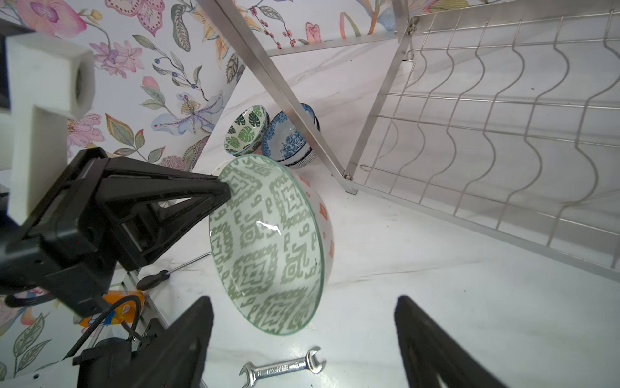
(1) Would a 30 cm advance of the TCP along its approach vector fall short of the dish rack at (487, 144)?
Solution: No.
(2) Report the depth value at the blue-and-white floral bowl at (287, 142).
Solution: 43.3 cm.
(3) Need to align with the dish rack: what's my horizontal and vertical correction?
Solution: Right by 24.4 cm, up by 0.6 cm.
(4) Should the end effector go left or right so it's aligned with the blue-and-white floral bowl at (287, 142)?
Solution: Left.
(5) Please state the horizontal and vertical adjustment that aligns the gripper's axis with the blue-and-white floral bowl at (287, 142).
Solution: Left by 3.4 cm, down by 3.2 cm.
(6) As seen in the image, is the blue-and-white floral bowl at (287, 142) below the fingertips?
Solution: No.
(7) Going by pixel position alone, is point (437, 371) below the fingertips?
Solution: Yes.
